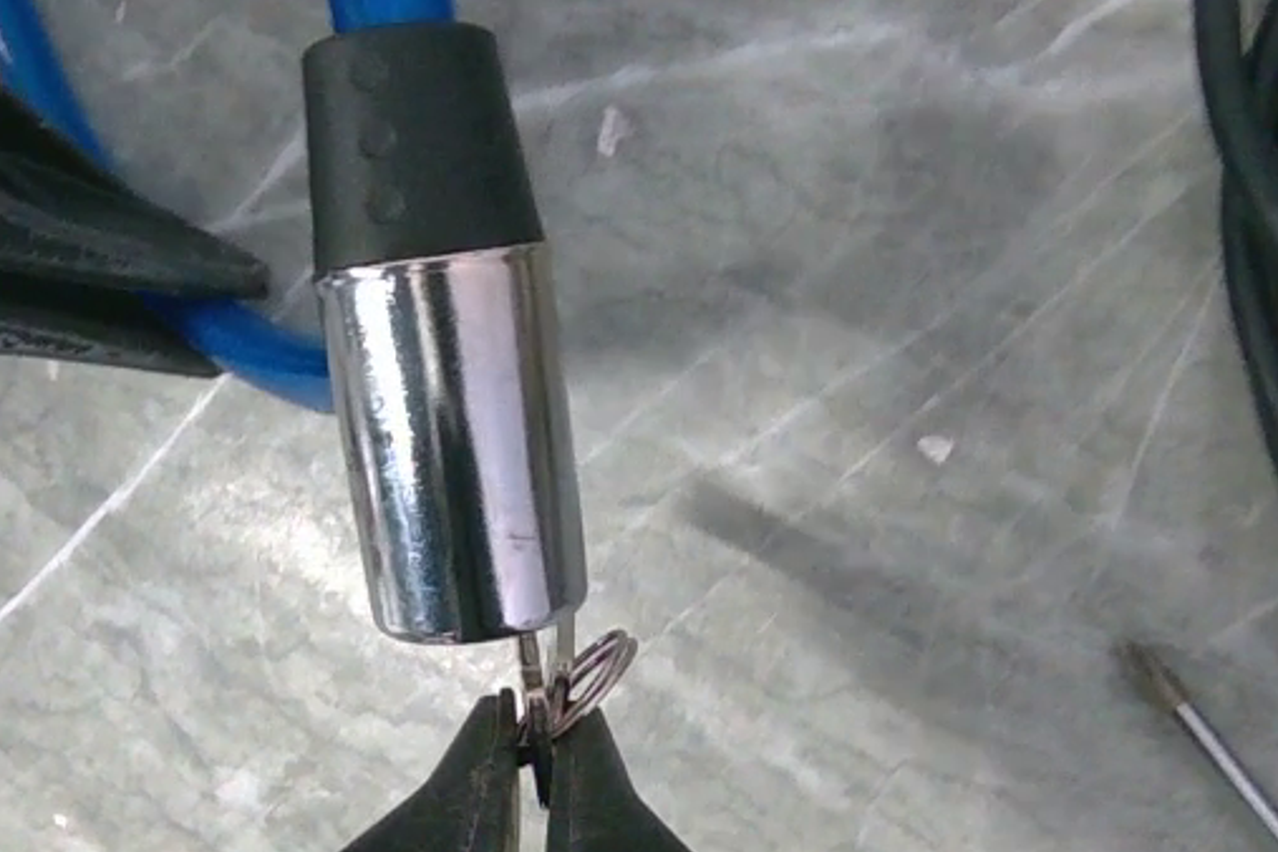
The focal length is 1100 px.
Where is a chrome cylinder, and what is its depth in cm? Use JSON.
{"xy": [437, 321], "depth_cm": 10.8}
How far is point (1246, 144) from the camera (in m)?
0.14
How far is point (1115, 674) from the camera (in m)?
0.17
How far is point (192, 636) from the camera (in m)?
0.24
